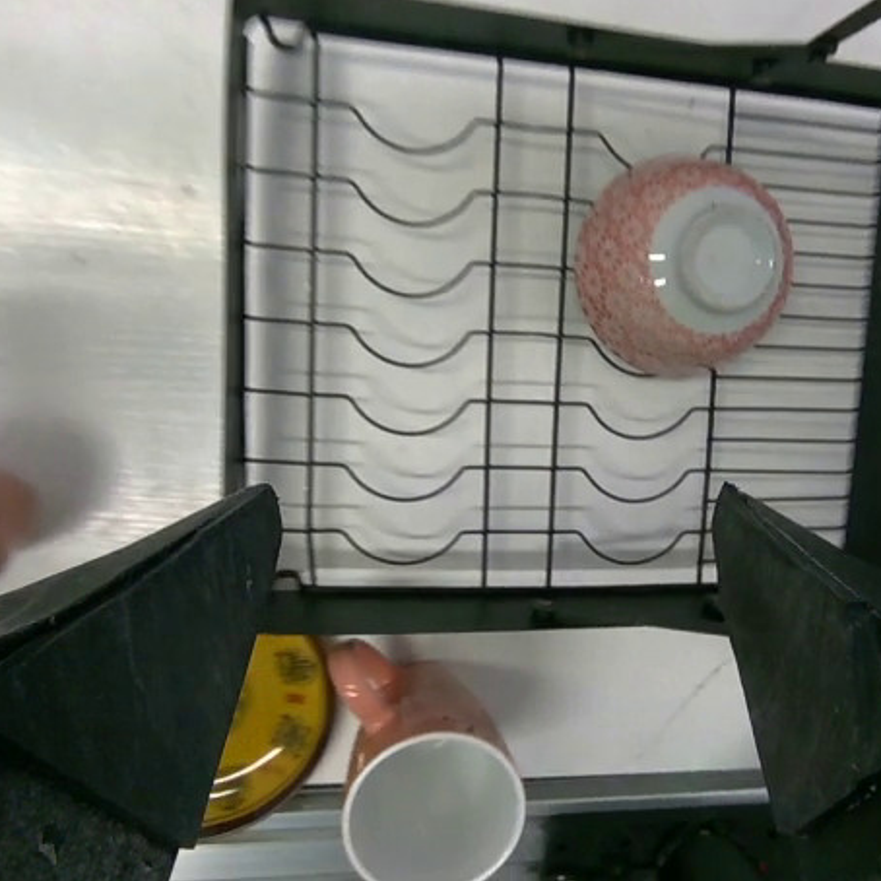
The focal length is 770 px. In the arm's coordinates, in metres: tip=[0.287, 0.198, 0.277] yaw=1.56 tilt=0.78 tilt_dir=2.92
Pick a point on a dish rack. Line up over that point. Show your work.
Dish rack: pixel (476, 474)
Where the gripper would land: (417, 395)
Offset right in the image ≈ 0.030 m
Offset up in the image ≈ -0.043 m
Image right, in the arm's axes = (cos(yaw), sin(yaw)) = (cos(1.56), sin(1.56)) = (0.011, 1.000)
Image up, in the arm's axes = (-sin(yaw), cos(yaw)) = (-1.000, 0.011)
Move = offset right × image right + offset up × image up = 0.030 × (0.011, 1.000) + (-0.043) × (-1.000, 0.011) = (0.043, 0.030) m
Goal = tip + move = (0.287, 0.198) + (0.043, 0.030) = (0.330, 0.228) m
Length of the move = √(0.043² + 0.030²) = 0.052 m
Lined up before the move (within 0.02 m)? 0.052 ≥ 0.02, so no
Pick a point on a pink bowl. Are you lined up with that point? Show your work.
Pink bowl: pixel (684, 270)
Where the gripper would land: (417, 395)
Offset right in the image ≈ 0.121 m
Offset up in the image ≈ 0.061 m
Image right, in the arm's axes = (cos(yaw), sin(yaw)) = (cos(1.56), sin(1.56)) = (0.011, 1.000)
Image up, in the arm's axes = (-sin(yaw), cos(yaw)) = (-1.000, 0.011)
Move = offset right × image right + offset up × image up = 0.121 × (0.011, 1.000) + 0.061 × (-1.000, 0.011) = (-0.060, 0.122) m
Goal = tip + move = (0.287, 0.198) + (-0.060, 0.122) = (0.227, 0.320) m
Length of the move = √((-0.060)² + 0.122²) = 0.136 m
Lined up (within 0.02 m)? 0.136 ≥ 0.02, so no
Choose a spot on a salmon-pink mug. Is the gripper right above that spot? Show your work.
Salmon-pink mug: pixel (433, 814)
Where the gripper would land: (417, 395)
Offset right in the image ≈ 0.002 m
Offset up in the image ≈ -0.204 m
Image right, in the arm's axes = (cos(yaw), sin(yaw)) = (cos(1.56), sin(1.56)) = (0.011, 1.000)
Image up, in the arm's axes = (-sin(yaw), cos(yaw)) = (-1.000, 0.011)
Move = offset right × image right + offset up × image up = 0.002 × (0.011, 1.000) + (-0.204) × (-1.000, 0.011) = (0.204, 0.000) m
Goal = tip + move = (0.287, 0.198) + (0.204, 0.000) = (0.491, 0.198) m
Length of the move = √(0.204² + 0.000²) = 0.204 m
Lined up (within 0.02 m)? 0.204 ≥ 0.02, so no
